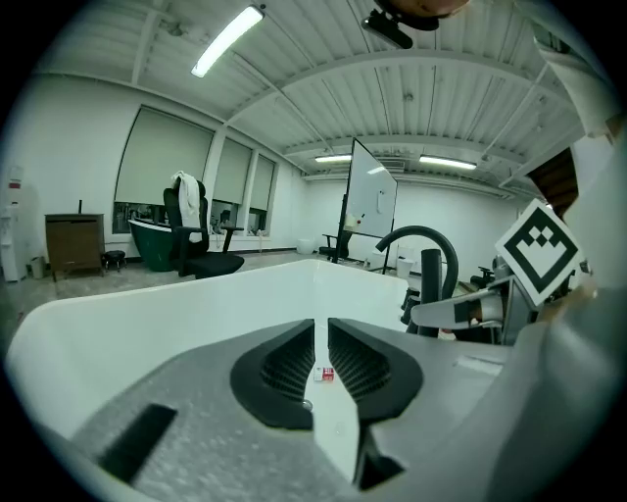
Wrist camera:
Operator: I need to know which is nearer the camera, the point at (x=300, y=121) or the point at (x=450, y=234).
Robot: The point at (x=300, y=121)
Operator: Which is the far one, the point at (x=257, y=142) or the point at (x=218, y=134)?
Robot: The point at (x=257, y=142)
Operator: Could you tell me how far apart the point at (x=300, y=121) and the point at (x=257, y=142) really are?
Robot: 1.32 m
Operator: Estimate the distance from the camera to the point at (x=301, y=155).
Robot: 3.68 m
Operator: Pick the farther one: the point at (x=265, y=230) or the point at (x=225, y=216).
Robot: The point at (x=265, y=230)
